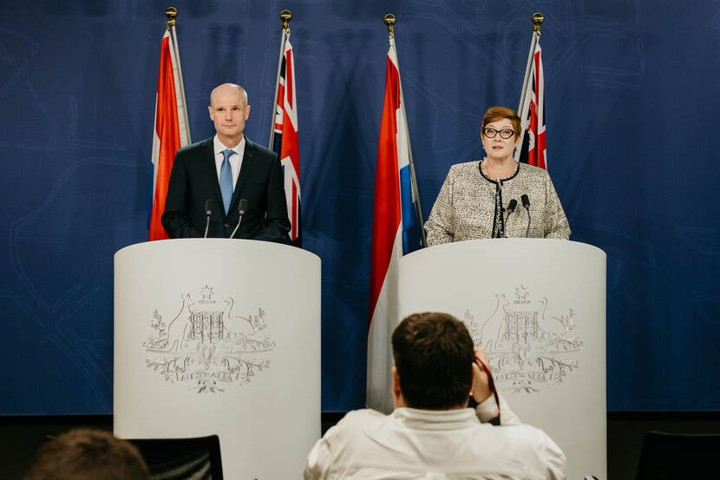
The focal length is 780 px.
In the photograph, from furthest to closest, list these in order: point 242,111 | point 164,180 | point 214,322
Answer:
point 164,180 → point 242,111 → point 214,322

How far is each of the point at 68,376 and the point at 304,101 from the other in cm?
232

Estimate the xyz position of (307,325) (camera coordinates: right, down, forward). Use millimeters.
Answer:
(-223, 365, 3324)

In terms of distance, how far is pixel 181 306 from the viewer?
3043mm

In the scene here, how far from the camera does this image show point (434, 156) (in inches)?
203

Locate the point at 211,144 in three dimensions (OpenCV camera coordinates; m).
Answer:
(-0.75, -0.48, 3.92)

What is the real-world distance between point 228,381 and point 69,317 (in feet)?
7.73

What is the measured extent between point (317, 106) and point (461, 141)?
99cm

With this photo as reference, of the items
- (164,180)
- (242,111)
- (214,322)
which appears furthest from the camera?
(164,180)

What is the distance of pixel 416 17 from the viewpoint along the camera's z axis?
205 inches

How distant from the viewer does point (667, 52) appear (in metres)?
5.14

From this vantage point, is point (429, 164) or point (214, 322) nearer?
point (214, 322)

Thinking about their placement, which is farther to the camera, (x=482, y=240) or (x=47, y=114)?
(x=47, y=114)

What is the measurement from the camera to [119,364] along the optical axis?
10.6ft

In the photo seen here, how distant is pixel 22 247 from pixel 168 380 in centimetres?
248

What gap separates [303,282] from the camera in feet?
10.9

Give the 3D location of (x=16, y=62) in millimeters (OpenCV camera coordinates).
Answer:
(-2238, -1160, 5102)

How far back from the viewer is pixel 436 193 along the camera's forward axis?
5152mm

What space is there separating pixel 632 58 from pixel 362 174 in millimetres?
1935

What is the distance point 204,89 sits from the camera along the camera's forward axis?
516 centimetres

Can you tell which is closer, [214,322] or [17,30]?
[214,322]

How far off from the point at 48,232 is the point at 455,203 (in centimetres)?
274

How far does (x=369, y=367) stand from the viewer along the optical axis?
4.46 meters
